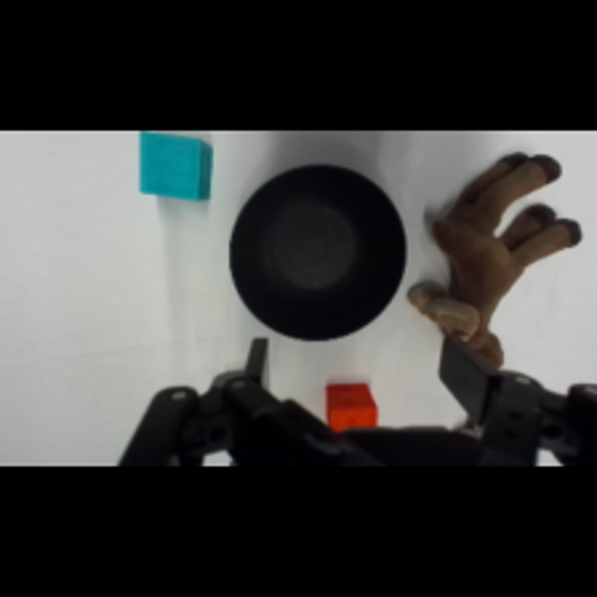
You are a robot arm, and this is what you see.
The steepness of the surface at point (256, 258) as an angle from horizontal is 56 degrees.
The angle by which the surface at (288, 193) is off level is 68 degrees.
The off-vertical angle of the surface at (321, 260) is 89 degrees.
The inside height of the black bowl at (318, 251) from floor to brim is 59 millimeters.
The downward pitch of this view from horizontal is 74 degrees.
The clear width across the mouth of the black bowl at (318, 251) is 168 millimeters.
